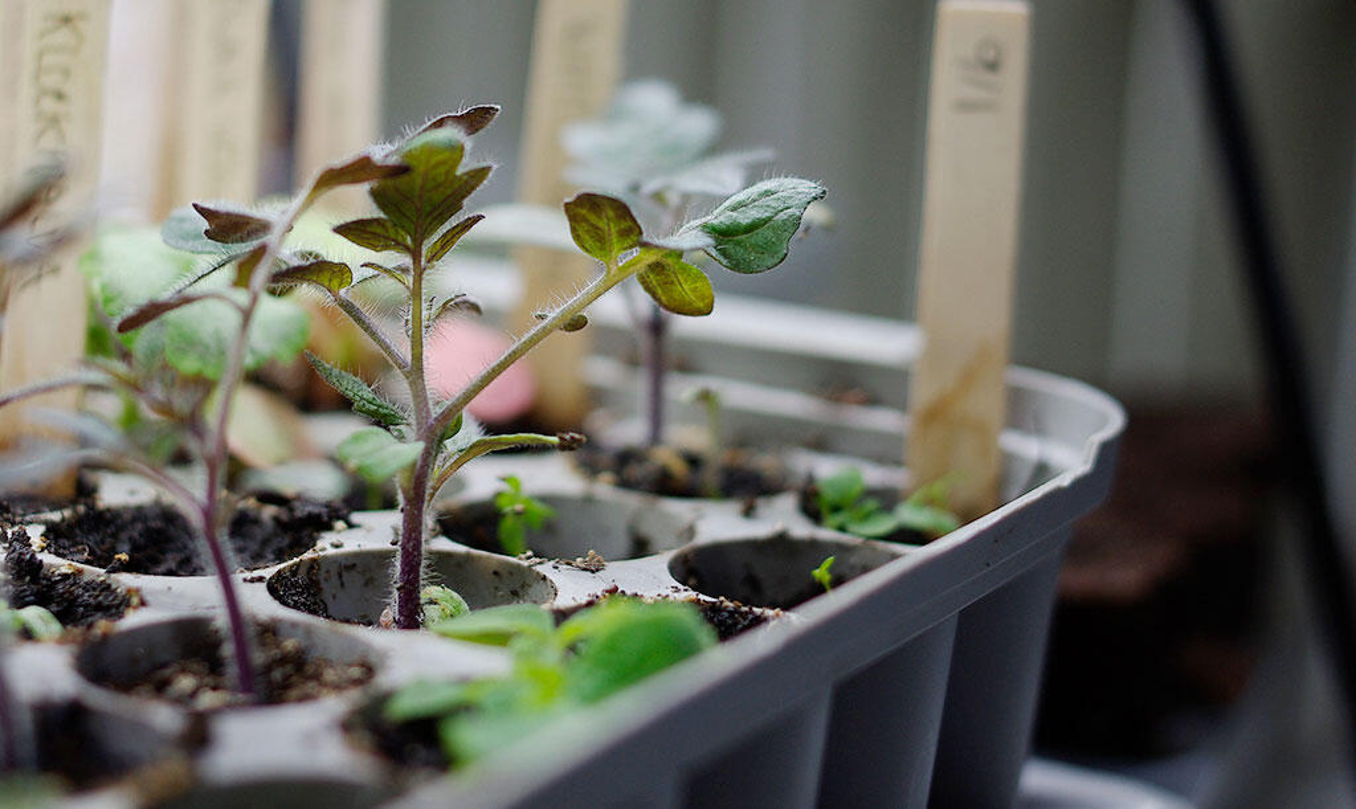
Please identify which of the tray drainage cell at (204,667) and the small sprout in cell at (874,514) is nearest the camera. tray drainage cell
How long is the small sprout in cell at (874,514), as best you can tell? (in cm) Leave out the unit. 3.0
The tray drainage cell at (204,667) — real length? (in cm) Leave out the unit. 4.6
